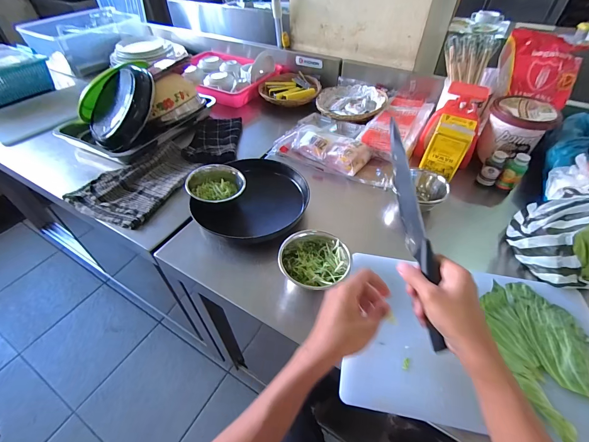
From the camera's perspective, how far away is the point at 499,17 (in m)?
1.48

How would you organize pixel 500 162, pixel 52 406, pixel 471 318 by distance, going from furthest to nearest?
1. pixel 52 406
2. pixel 500 162
3. pixel 471 318

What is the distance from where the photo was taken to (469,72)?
691 mm

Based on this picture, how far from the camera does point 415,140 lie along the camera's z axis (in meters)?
0.68

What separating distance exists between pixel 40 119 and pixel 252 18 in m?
1.57

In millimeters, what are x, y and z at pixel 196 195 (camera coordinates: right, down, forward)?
(-191, -49, 558)

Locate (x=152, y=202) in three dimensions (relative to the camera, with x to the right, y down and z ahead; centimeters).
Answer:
(-28.7, -3.7, 58.0)

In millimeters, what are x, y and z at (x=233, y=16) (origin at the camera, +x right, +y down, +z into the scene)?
(-427, -1432, 2007)

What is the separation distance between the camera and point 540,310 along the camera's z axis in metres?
0.42

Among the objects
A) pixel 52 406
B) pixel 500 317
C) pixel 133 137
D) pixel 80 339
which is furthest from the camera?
pixel 80 339

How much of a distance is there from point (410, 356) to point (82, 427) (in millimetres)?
1301

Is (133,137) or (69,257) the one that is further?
(69,257)

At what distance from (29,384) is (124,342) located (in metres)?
0.37

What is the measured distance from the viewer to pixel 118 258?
1.40m

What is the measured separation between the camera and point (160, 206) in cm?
58.3

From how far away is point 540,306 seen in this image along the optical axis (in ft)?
1.38

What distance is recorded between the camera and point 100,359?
1213mm

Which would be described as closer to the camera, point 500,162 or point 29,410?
point 500,162

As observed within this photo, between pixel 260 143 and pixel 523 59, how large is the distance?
0.65 metres

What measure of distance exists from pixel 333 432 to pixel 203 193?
0.95 metres

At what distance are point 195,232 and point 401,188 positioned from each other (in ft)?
1.28

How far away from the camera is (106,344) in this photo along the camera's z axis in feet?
4.12

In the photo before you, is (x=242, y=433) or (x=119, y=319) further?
(x=119, y=319)
